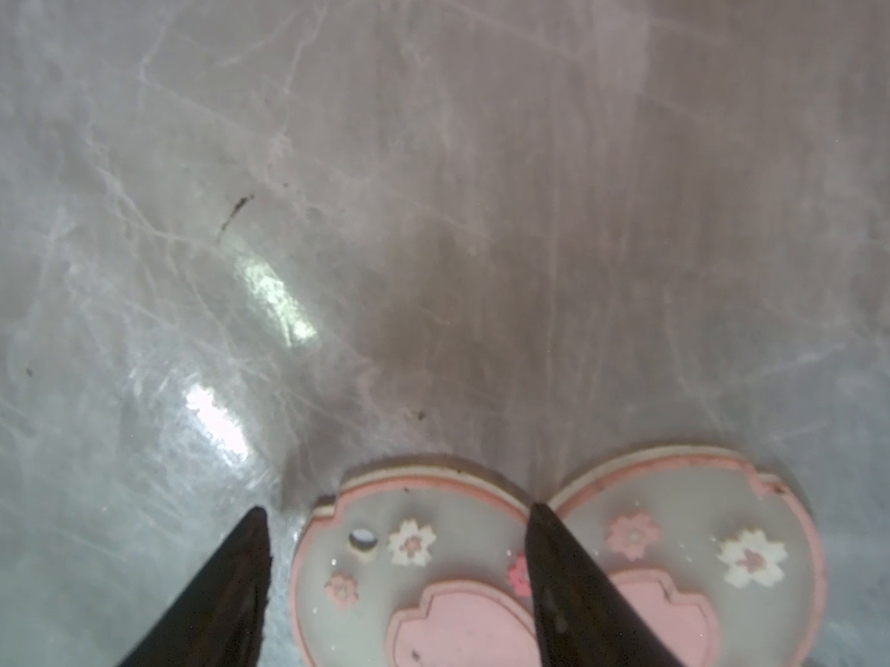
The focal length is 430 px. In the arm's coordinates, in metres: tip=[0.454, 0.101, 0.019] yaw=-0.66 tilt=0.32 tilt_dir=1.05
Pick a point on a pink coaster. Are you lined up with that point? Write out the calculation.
Pink coaster: at (664, 574)
Where the gripper would land: (395, 514)
Error right in the picture ~ 0.063 m
Error up in the picture ~ -0.012 m
Picture right, in the arm's axes = (cos(yaw), sin(yaw)) = (cos(-0.66), sin(-0.66)) = (0.790, -0.613)
Picture up, in the arm's axes = (-sin(yaw), cos(yaw)) = (0.613, 0.790)
Move = error right * picture right + error up * picture up = 0.063 * (0.790, -0.613) + (-0.012) * (0.613, 0.790) = (0.042, -0.048) m
Target = tip + move = (0.454, 0.101) + (0.042, -0.048) = (0.496, 0.053) m
Distance to move = sqrt(0.042**2 + (-0.048)**2) = 0.064 m
Lined up (within 0.02 m)? 0.064 >= 0.02, so no
